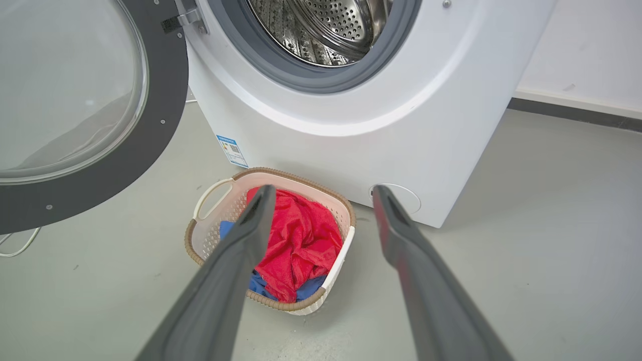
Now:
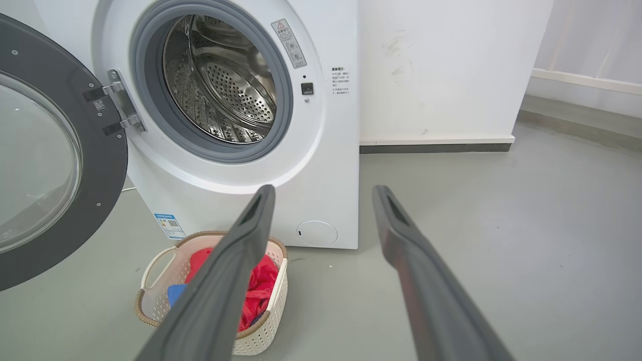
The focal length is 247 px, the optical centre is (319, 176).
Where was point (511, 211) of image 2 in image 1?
out of view
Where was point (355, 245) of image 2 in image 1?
[438, 224]
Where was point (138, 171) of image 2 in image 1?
[199, 81]
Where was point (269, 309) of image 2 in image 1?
[325, 286]
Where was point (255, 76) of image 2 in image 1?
out of view
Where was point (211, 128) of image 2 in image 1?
[286, 41]
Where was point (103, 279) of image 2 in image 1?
[168, 190]
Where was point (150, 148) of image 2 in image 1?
[212, 57]
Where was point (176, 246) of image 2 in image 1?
[234, 179]
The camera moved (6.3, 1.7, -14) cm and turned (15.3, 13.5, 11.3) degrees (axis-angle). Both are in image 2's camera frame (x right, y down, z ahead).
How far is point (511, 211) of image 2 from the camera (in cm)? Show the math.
Same point in image 1: out of view, so can't triangulate
Depth by eye ≈ 81.3 cm
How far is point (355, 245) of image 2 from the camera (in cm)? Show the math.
Same point in image 1: (438, 224)
Lens distortion: small
Without the rotation = (438, 224) rotated by (-15.3, -13.5, -11.3) degrees = (392, 271)
Shift in x = 392 - 355 = 37 px
Pixels from centre = 392 - 319 = 73 px
Depth = (focal length × move right - pixels from centre × move ahead) / shift = (247 × 6.3 - 73 × (-14)) / 37 = (1556.1 - (-1022)) / 37 = 2578.1 / 37 = 69.7 cm
